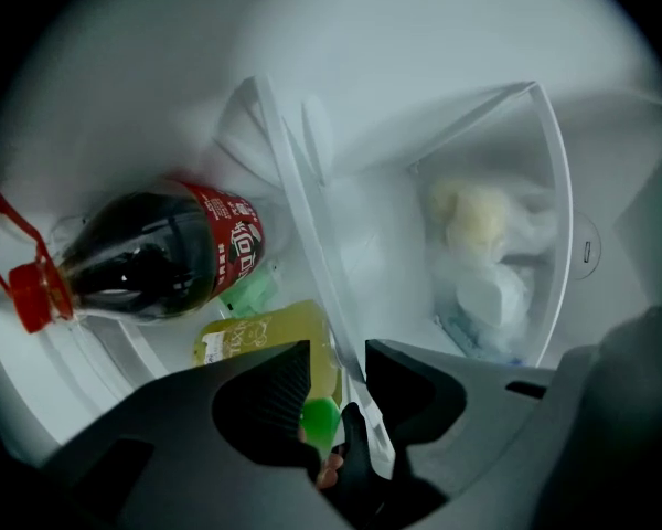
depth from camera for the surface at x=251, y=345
13.5 cm
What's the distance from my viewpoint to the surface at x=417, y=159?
26.2 cm
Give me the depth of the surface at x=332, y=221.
33.3 cm
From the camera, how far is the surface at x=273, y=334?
13.9 cm
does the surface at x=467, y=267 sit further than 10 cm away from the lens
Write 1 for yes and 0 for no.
1
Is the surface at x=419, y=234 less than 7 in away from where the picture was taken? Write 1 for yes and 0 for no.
0
